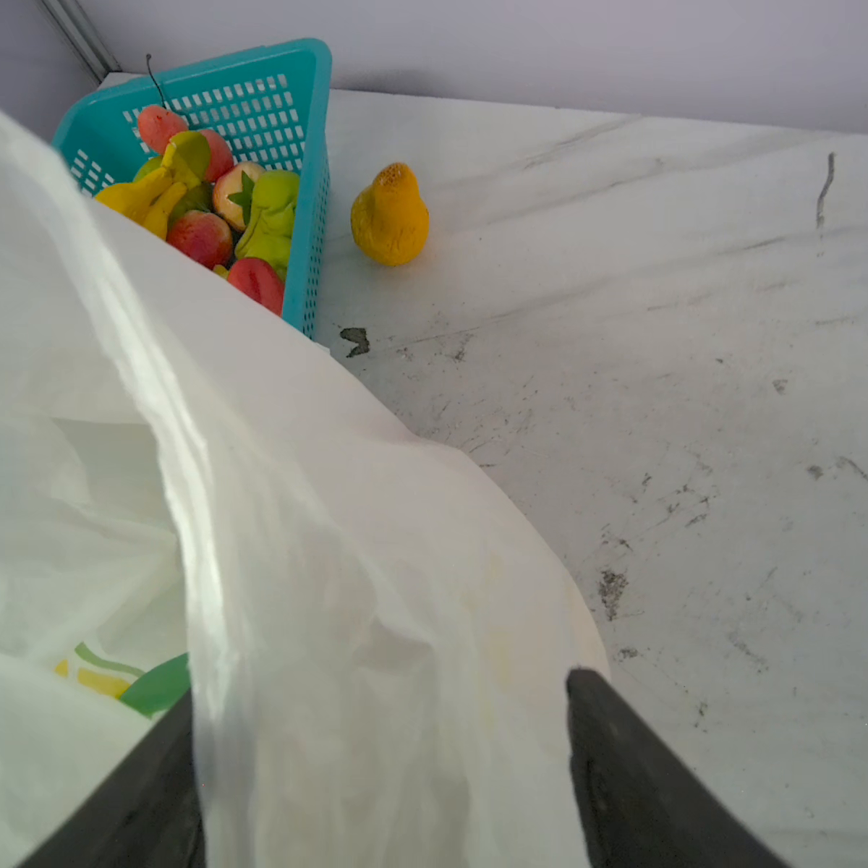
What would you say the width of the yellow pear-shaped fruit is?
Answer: Around 0.062 m across.
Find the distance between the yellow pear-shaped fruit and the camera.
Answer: It's roughly 0.375 m from the lens.
